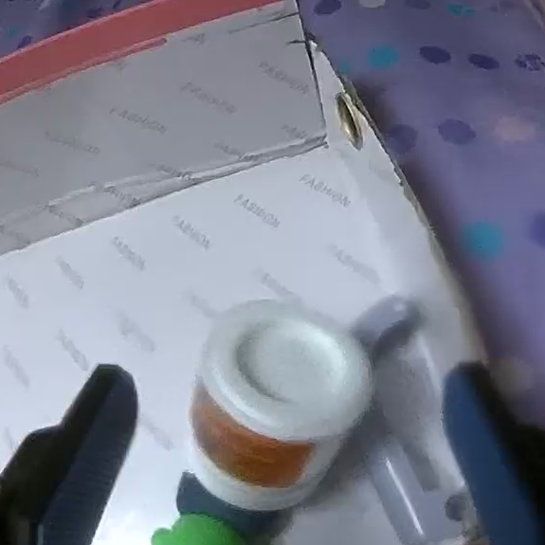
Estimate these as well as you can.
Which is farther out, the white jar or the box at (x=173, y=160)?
the box
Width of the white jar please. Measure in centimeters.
3.5 cm
